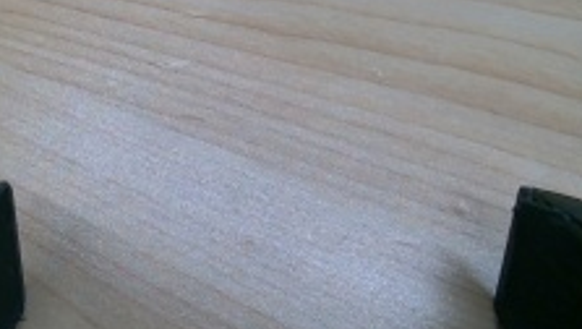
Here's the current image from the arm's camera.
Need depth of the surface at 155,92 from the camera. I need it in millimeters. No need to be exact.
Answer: 119 millimetres
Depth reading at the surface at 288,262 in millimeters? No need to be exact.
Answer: 104 millimetres
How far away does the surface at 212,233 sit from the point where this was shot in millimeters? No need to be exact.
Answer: 105 millimetres
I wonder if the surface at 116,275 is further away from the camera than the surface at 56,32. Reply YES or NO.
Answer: NO
